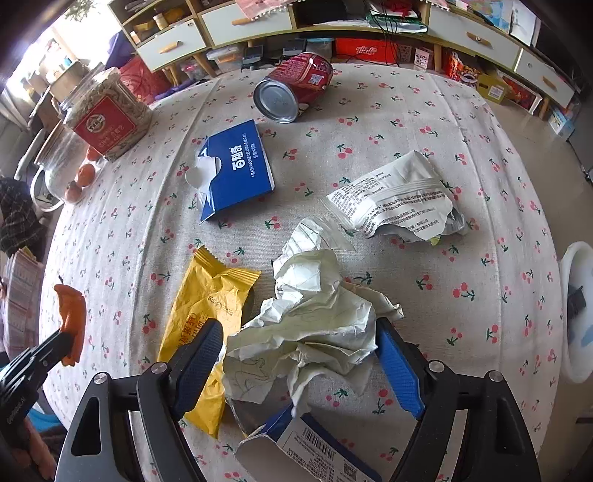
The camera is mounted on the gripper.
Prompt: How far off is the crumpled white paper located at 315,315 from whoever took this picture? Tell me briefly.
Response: 10.2 cm from the camera.

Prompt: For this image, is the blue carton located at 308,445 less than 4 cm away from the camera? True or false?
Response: false

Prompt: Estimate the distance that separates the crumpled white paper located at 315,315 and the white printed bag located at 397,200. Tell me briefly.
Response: Around 8.7 cm.

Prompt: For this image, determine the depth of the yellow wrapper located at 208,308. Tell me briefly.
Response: The yellow wrapper located at 208,308 sits about 14.4 cm away.

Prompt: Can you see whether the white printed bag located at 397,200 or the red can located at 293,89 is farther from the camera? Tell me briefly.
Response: That's the red can.

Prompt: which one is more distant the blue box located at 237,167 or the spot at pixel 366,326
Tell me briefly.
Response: The blue box located at 237,167 is farther.

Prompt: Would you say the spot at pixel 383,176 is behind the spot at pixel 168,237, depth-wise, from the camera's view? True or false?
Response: false

